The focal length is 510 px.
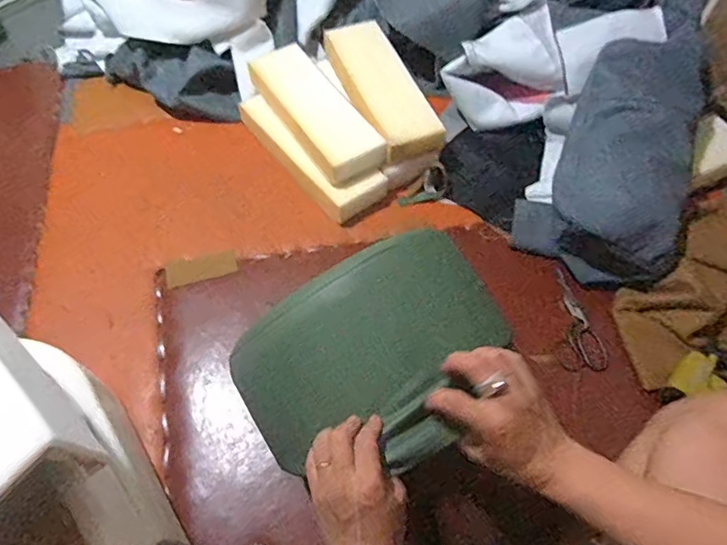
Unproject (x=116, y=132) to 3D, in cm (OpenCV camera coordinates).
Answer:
(-57.9, -32.8, 115.9)

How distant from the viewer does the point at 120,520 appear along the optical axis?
563 mm

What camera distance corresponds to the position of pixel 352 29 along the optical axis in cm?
111.7

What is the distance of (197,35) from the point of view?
112.3cm

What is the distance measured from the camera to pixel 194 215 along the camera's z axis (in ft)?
3.40

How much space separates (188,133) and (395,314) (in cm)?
73.6

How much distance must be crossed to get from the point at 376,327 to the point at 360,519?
294 mm

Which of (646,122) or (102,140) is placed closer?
(646,122)

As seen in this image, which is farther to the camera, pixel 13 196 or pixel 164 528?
pixel 13 196

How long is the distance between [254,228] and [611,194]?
0.66m

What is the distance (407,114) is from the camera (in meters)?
1.02

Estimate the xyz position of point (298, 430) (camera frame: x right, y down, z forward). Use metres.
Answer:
(-0.085, 0.205, 0.656)

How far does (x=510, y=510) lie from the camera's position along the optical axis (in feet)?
2.27

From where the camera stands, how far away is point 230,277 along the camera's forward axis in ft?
3.20

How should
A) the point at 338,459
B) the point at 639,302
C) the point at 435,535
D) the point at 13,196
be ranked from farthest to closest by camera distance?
the point at 13,196
the point at 639,302
the point at 435,535
the point at 338,459

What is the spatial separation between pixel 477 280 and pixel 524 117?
577 mm

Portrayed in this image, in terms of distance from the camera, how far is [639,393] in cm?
86.8

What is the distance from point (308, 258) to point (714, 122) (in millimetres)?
860

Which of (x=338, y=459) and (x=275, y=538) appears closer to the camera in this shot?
(x=338, y=459)

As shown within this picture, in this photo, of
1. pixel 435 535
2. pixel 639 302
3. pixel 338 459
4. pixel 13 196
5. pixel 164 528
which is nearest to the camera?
pixel 338 459

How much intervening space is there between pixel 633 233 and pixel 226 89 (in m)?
0.88

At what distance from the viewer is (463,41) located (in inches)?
43.40

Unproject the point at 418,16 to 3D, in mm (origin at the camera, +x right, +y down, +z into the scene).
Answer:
(113, -551, 1132)
